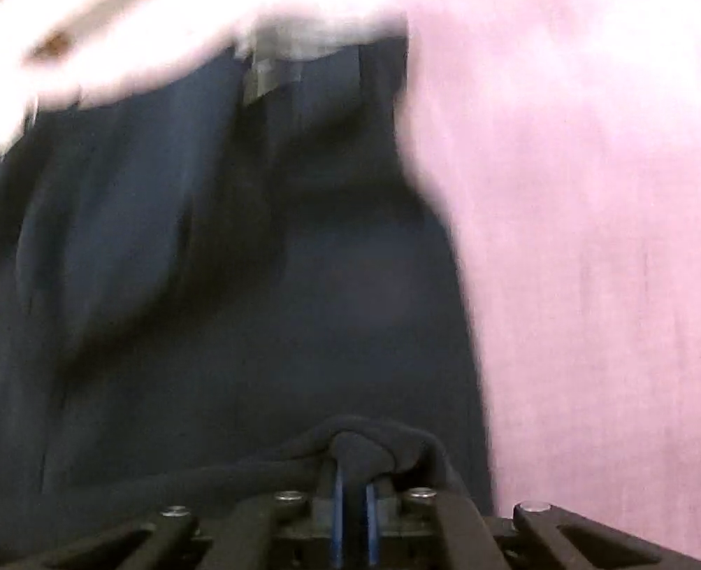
(1) distance from the pink sheet at pixel (661, 275) to point (602, 557) (inches)? Just the number.
Solution: 10.1
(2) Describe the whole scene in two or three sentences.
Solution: A dark, navy or black piece of clothing lies spread over a pink cloth surface, filling the left and middle of the view. At the bottom, the dark jaws of a gripper pinch a raised fold of the material. The image is blurry, and the top left is very bright, with a small brownish object near the corner.
(3) the depth at point (191, 352) (inches)? Just the number.
Solution: 10.8
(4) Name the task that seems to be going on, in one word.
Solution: Folding
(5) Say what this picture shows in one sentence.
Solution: A gripper is holding a fold of dark cloth, which looks like a garment, over a pink fabric surface.
